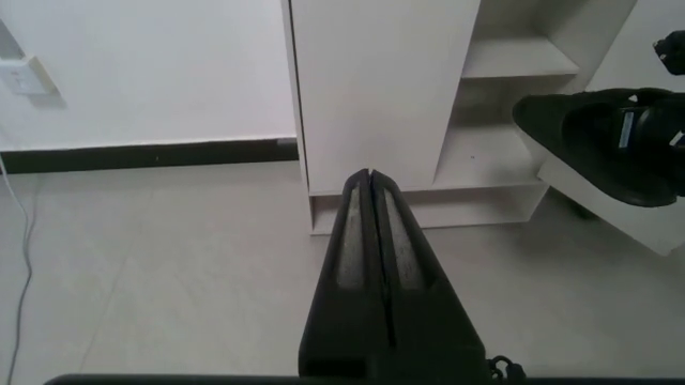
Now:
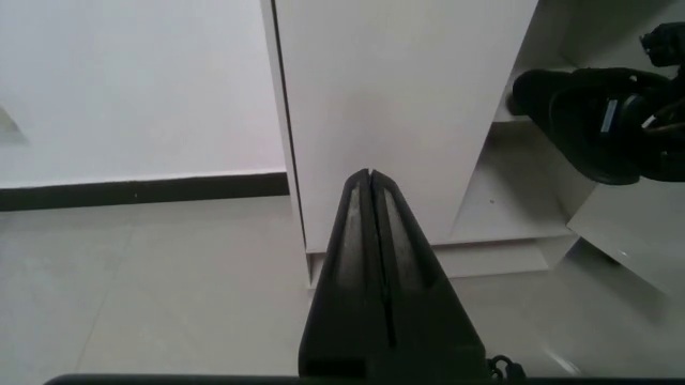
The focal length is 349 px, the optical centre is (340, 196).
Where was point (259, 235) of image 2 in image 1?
[268, 192]
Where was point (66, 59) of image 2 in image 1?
[105, 30]
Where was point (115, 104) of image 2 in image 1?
[143, 71]
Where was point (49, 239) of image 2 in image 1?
[81, 195]
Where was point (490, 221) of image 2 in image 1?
[470, 172]
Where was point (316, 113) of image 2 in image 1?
[321, 60]
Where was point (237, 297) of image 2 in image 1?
[249, 242]
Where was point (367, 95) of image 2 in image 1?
[362, 45]
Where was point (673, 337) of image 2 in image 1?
[628, 274]
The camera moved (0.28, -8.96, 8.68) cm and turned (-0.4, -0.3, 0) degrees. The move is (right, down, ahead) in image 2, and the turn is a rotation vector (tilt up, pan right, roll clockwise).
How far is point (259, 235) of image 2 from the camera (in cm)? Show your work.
In image 1: (268, 192)
Lens distortion: small
Without the rotation = (268, 192) rotated by (0.4, 0.3, 0) degrees = (270, 190)
Disparity in y = 190 - 235 = -45 px
Pixels from centre = 190 - 196 = -6 px
Depth = (focal length × move down - pixels from centre × move ahead) / disparity = (349 × (-8.96) - (-6) × 8.68) / (-45) = (-3127.04 - (-52.08)) / (-45) = -3074.96 / (-45) = 68.3 cm
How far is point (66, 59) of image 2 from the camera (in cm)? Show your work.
In image 1: (105, 30)
Lens distortion: small
Without the rotation = (105, 30) rotated by (0.4, 0.3, 0) degrees = (107, 28)
Disparity in x = 107 - 66 = 41 px
Pixels from centre = 107 - 340 = -233 px
Depth = (focal length × move right - pixels from centre × move ahead) / disparity = (349 × 0.28 - (-233) × 8.68) / 41 = (97.72 - (-2022.44)) / 41 = 2120.16 / 41 = 51.7 cm
